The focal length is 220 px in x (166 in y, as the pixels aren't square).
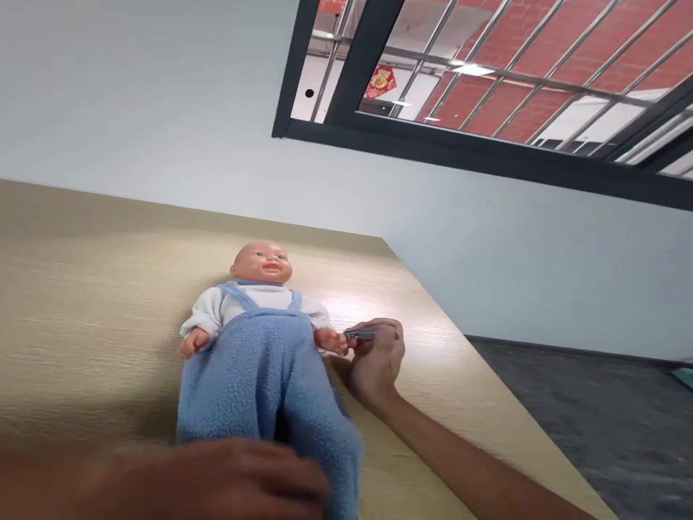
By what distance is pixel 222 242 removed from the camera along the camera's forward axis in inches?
18.50

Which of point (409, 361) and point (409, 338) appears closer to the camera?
point (409, 361)

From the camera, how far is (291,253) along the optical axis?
0.556m

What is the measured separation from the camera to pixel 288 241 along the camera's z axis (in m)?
0.594

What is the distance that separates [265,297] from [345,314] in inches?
7.20

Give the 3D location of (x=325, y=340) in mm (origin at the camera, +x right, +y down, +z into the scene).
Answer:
(-26, 134, 291)

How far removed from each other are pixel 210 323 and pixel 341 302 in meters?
0.266

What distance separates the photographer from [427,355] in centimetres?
42.6

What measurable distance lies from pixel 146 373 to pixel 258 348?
0.504 feet

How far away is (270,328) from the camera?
0.253 metres

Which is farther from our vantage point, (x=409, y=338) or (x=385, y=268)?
(x=385, y=268)

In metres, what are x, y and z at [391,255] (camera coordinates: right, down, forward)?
(0.124, -0.017, 0.748)

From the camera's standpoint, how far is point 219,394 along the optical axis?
172 millimetres

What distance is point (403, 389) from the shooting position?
351 mm

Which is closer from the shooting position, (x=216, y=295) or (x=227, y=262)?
(x=216, y=295)

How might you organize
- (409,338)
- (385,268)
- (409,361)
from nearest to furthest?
1. (409,361)
2. (409,338)
3. (385,268)

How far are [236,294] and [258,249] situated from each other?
0.107m

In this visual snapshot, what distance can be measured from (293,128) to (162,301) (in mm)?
594

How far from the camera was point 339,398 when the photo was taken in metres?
0.284

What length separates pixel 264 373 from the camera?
8.40 inches

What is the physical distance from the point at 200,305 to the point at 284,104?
0.609 m

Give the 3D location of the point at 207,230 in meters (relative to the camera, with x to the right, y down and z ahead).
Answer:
(-0.336, -0.097, 0.482)

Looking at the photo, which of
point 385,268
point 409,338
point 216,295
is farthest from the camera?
point 385,268
